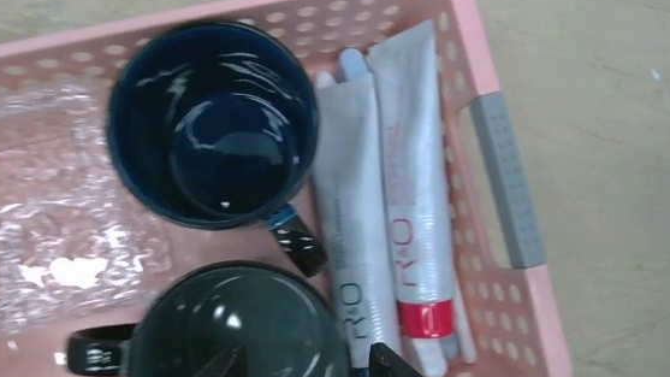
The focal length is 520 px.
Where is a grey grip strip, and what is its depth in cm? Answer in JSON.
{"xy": [488, 111], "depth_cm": 23.1}
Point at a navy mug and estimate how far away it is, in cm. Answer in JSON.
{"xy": [212, 104], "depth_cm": 27.0}
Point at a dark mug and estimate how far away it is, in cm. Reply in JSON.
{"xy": [241, 304], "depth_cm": 21.0}
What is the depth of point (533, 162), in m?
0.319
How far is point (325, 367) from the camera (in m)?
0.208
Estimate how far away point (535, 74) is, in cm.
32.3
